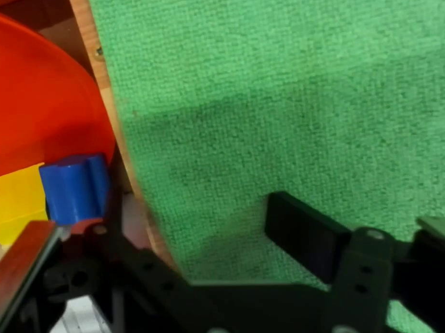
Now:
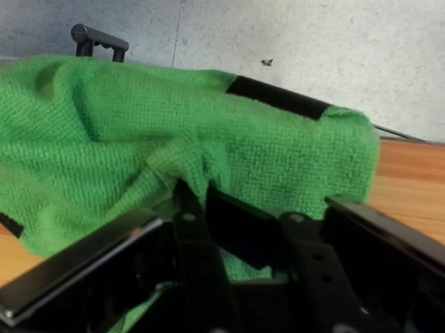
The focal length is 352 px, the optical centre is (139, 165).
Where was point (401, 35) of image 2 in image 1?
out of view
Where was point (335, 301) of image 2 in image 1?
on the gripper
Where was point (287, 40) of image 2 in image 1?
out of view
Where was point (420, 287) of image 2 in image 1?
on the gripper
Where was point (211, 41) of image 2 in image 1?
out of view
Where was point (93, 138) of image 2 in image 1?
out of view
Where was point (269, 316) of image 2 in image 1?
on the gripper
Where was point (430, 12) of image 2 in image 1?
out of view
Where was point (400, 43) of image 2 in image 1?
out of view
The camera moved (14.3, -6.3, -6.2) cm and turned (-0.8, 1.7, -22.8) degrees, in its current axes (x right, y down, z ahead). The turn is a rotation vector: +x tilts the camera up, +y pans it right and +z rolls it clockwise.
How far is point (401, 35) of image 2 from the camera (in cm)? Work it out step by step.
Same point in image 1: out of view, so can't triangulate
Depth ≈ 59.7 cm
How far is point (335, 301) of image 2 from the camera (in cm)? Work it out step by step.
Same point in image 1: it moves with the camera, so can't triangulate
Depth ≈ 7.6 cm
